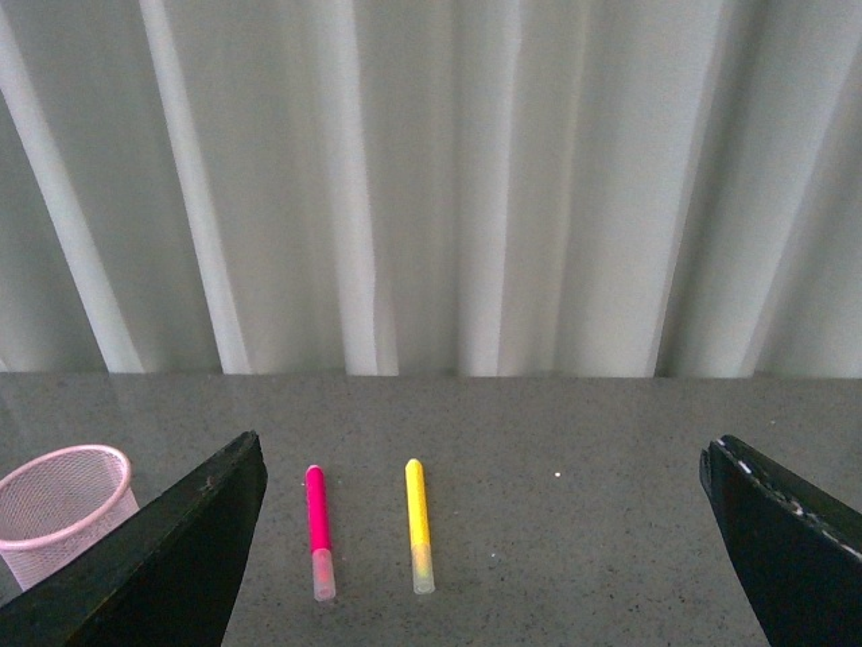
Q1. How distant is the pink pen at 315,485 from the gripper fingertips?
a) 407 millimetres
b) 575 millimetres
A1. a

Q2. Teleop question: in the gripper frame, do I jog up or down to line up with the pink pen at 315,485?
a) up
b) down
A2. b

